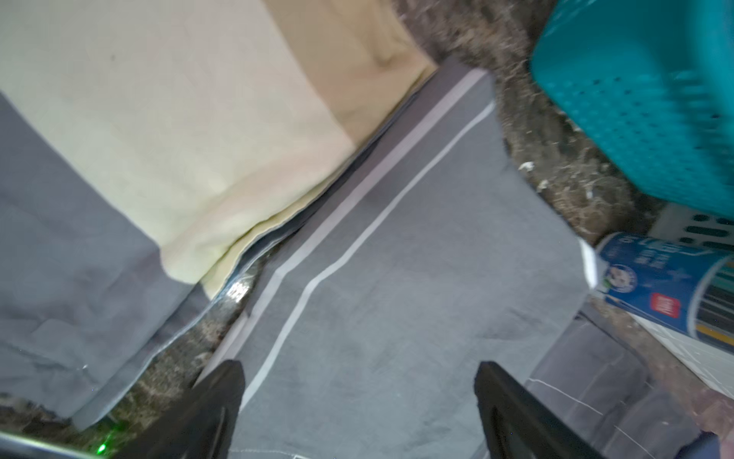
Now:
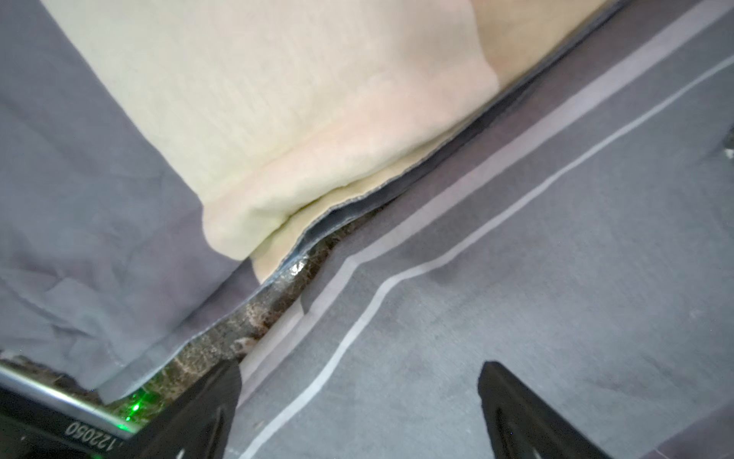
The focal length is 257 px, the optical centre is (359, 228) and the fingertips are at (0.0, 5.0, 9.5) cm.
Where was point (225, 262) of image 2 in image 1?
[181, 287]
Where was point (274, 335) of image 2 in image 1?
[226, 341]
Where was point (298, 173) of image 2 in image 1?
[231, 214]
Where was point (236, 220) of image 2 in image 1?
[187, 254]
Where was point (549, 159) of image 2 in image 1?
[393, 187]
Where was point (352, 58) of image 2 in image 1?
[259, 138]
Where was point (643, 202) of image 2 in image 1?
[470, 205]
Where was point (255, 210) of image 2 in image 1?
[201, 245]
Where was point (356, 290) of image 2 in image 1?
[285, 293]
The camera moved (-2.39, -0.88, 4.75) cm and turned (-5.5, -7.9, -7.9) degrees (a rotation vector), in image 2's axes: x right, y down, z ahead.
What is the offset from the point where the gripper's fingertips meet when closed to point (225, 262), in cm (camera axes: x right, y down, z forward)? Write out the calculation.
Same point in image 1: (181, 287)
Lens distortion: small, but non-square pixels can throw off triangulation
Estimated depth ≈ 9.6 cm
Right of the camera = (x − centre x) × depth ÷ focal length = (225 − 359) × 9.6 ÷ 257 = -5.0 cm
Down from the camera = (y − centre y) × depth ÷ focal length = (262 − 228) × 9.6 ÷ 257 = 1.3 cm
From the fingertips = (right, down, depth) − fingertips = (-5.0, 1.3, 9.6) − (0.0, 5.0, 9.5) = (-5.0, -3.7, 0.1) cm
Between the fingers? no
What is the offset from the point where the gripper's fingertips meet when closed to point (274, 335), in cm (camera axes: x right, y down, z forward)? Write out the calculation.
Same point in image 1: (226, 341)
Lens distortion: small
With the camera's turn undone = (226, 341) rotated by (5.5, 7.9, 7.9) degrees = (260, 292)
Parallax in y = 292 − 335 = -43 px
Pixels from centre = 292 − 228 = 64 px
Depth = (focal length × move down − pixels from centre × move ahead) ÷ parallax = (257 × (-0.88) − 64 × 4.75) ÷ (-43) = (-226.16 − 304) ÷ (-43) = -530.16 ÷ (-43) = 12.3 cm
Right of the camera ≈ -4.1 cm
Down from the camera ≈ 4.8 cm
From the fingertips = (right, down, depth) − fingertips = (-4.1, 4.8, 12.3) − (0.0, 5.0, 9.5) = (-4.1, -0.2, 2.8) cm
Between the fingers? no
